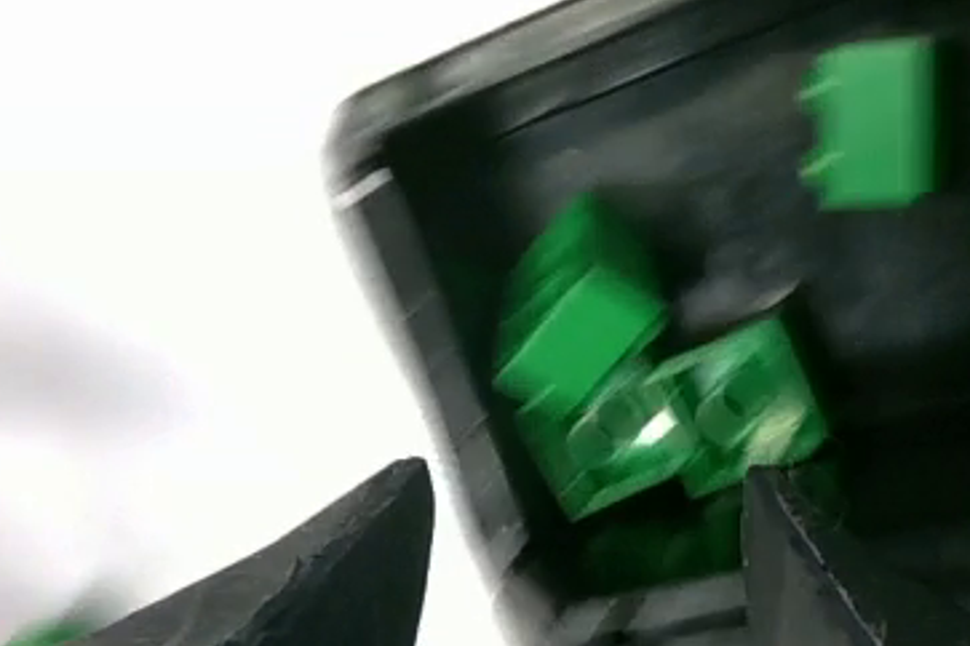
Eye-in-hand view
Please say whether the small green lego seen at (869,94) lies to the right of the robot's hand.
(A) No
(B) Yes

B

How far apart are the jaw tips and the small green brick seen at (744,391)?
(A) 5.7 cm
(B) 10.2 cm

B

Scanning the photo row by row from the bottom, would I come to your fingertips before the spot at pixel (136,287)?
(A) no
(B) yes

B

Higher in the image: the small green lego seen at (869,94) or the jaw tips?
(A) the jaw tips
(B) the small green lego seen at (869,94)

B

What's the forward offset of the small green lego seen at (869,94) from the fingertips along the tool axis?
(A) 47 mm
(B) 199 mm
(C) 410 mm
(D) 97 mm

D

